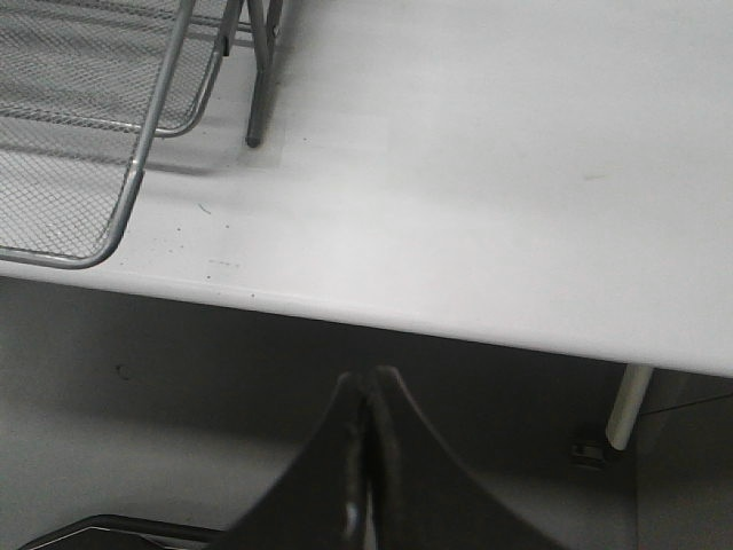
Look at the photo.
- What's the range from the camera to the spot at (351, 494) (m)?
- 0.071 meters
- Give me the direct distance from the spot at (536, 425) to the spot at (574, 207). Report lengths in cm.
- 73.5 centimeters
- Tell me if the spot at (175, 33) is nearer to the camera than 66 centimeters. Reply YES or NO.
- YES
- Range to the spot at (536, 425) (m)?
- 1.024 meters
